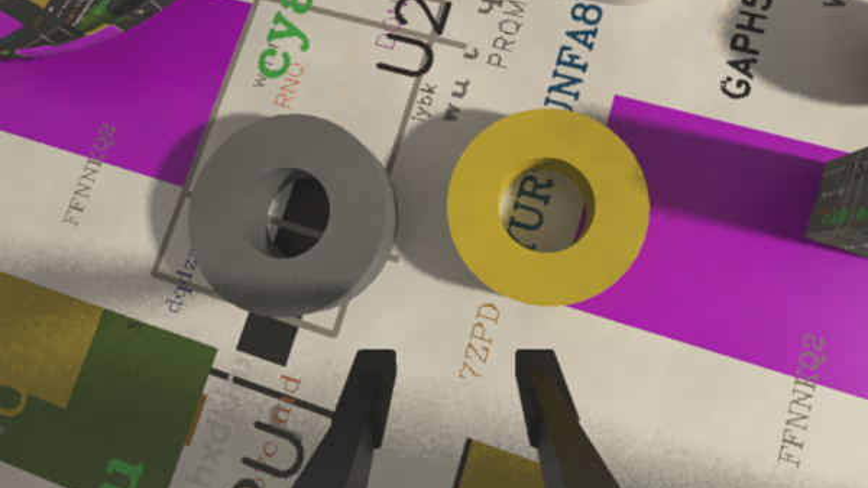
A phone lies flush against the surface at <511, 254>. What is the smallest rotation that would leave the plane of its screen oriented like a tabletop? around 0 deg
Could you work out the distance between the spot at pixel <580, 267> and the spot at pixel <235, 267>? around 4.6in
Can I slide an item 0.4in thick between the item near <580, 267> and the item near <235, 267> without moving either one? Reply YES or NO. YES
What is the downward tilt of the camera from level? around 81 deg
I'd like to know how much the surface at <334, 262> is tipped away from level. around 0 deg
